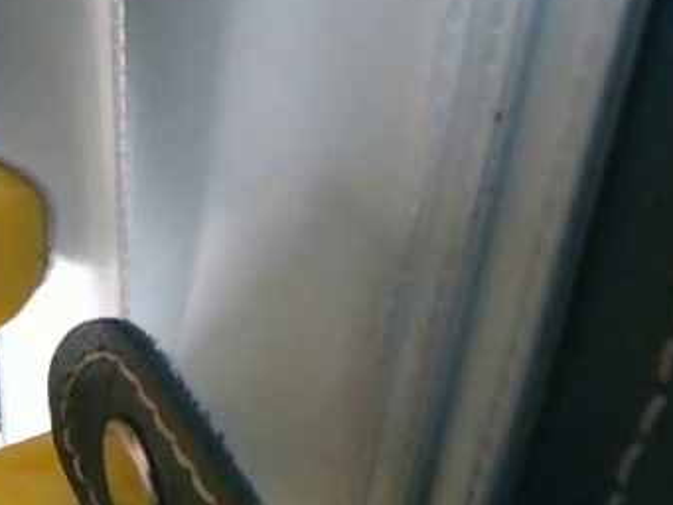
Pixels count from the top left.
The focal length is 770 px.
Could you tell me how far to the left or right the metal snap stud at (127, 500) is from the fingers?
Left: 13 mm
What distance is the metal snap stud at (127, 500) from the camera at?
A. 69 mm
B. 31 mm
A
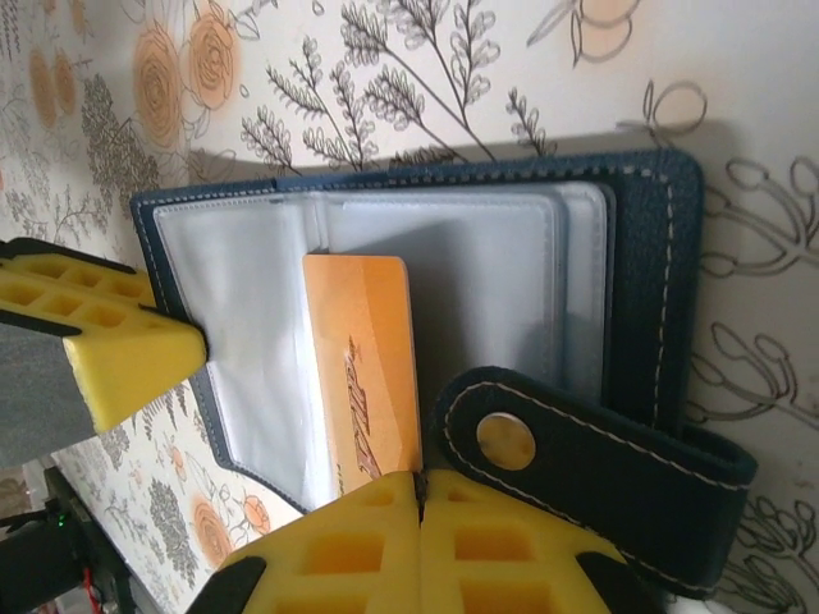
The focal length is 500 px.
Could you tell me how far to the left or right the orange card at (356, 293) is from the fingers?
Left: 13 mm
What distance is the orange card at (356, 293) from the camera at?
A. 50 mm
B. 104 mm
B
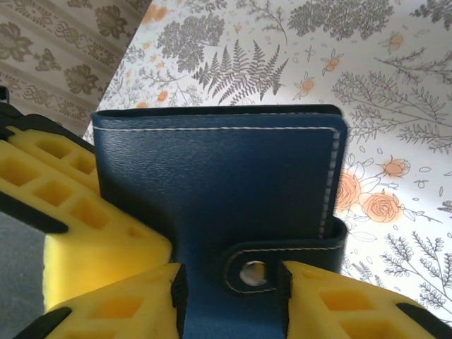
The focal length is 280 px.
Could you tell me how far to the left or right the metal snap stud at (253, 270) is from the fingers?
Right: 7 mm
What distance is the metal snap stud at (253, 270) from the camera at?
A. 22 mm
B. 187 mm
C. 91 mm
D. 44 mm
C
